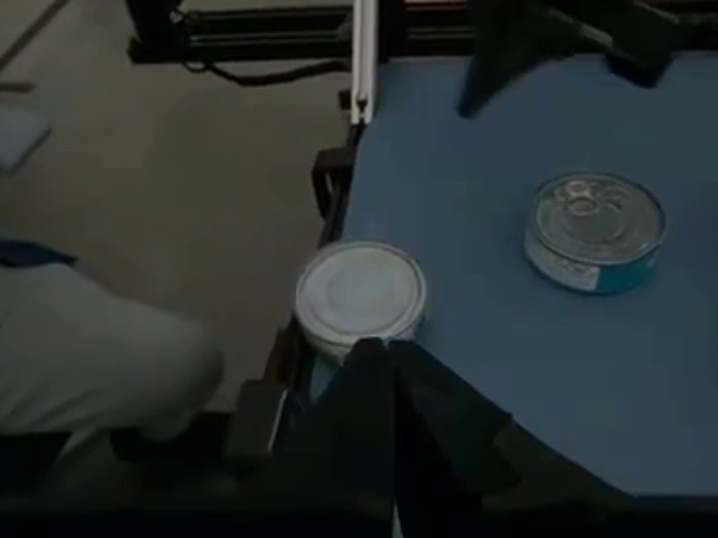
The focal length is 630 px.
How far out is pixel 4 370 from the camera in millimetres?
547

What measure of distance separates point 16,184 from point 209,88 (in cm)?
68.3

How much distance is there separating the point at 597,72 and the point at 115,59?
7.025 feet

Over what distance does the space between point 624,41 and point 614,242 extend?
0.12m

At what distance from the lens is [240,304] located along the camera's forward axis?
4.866 ft

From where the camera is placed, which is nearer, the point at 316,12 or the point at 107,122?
the point at 316,12

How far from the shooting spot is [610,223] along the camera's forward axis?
0.41 m

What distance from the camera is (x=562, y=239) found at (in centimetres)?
40.2

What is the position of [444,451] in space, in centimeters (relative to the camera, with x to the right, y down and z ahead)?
(0.9, 1.9, 6.8)

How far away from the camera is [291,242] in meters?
1.59

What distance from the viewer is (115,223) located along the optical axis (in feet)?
5.62

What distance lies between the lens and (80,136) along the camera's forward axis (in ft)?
6.52

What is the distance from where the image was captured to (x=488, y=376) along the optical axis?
378 mm

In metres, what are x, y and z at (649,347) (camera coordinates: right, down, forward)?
(0.171, 0.046, 0.381)

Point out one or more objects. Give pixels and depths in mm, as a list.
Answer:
- silver can [359,297]: 386 mm

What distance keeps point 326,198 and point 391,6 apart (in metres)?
0.20

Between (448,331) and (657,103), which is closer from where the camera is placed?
(448,331)

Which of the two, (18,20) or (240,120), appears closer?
(240,120)
